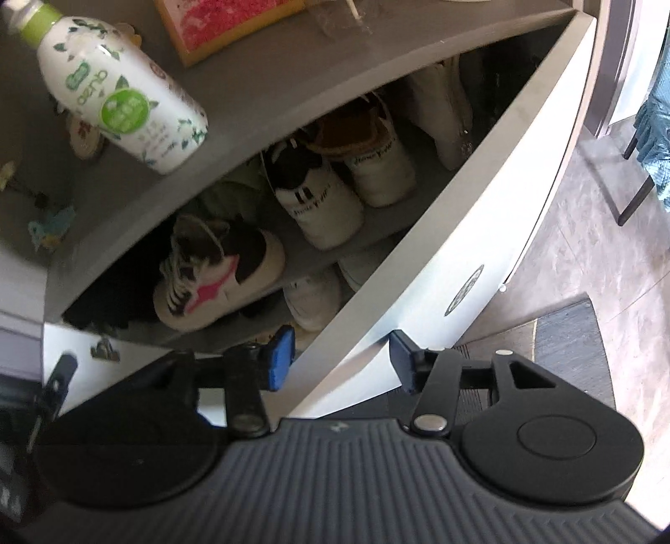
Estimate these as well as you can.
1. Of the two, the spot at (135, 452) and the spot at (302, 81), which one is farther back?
The farther one is the spot at (302, 81).
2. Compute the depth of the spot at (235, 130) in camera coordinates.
7.2 inches.
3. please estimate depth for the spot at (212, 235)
Maybe 12.8 inches.
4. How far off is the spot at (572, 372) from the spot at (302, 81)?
Best guess: 42.7 inches.
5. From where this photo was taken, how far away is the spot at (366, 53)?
6.4 inches.
